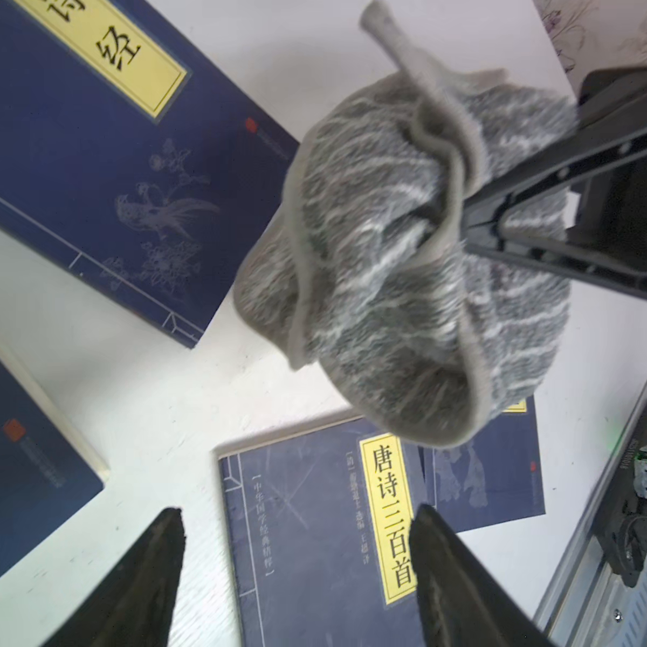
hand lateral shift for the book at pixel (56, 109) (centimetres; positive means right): -11.8
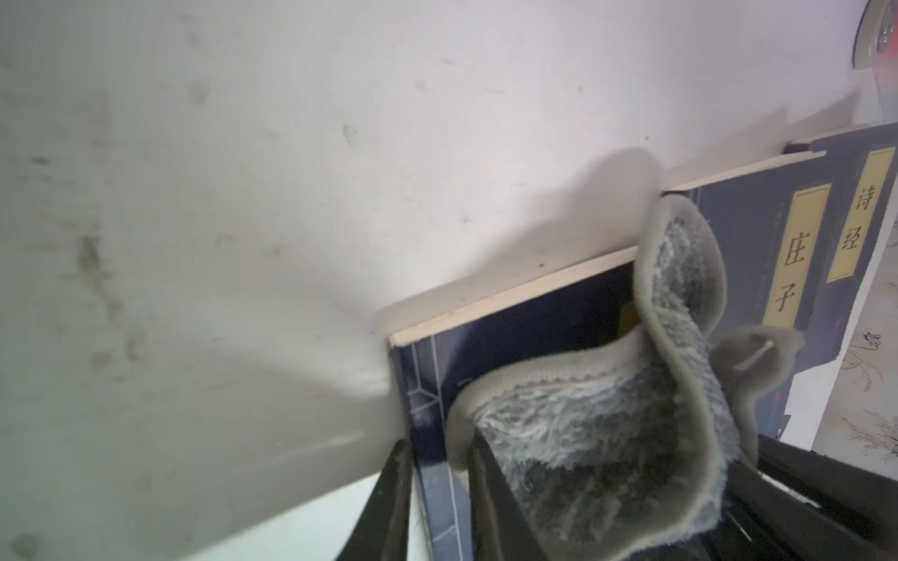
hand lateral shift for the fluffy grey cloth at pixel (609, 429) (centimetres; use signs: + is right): 5.3
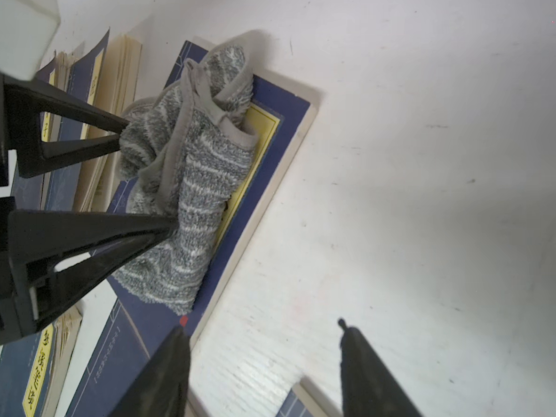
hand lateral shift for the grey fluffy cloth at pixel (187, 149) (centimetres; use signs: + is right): -4.1
